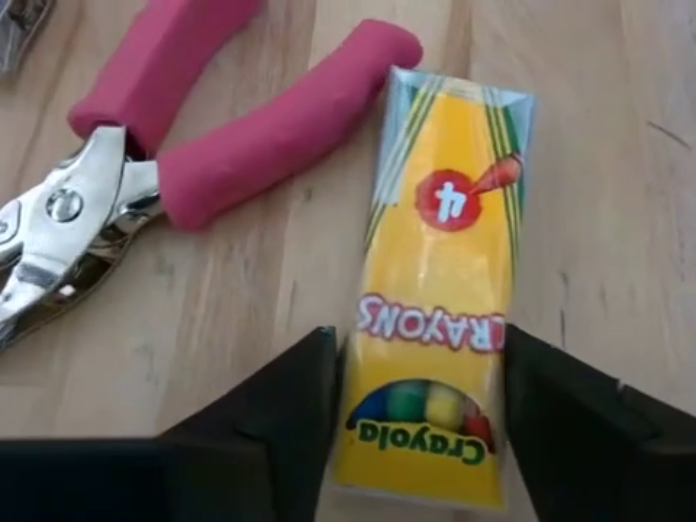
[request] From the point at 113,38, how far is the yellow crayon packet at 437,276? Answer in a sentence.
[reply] The point at 113,38 and the yellow crayon packet at 437,276 are 10 cm apart.
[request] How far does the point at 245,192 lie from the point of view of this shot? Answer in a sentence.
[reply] The z-distance from the camera to the point at 245,192 is 10 cm.
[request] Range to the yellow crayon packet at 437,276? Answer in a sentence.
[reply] The camera sees the yellow crayon packet at 437,276 at a depth of 9 cm.
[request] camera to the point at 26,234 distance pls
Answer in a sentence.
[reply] The estimated depth of the point at 26,234 from the camera is 10 cm.
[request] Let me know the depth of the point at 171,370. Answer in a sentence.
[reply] The estimated depth of the point at 171,370 from the camera is 10 cm.
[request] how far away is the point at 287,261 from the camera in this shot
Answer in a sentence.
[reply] The point at 287,261 is at a depth of 10 cm.
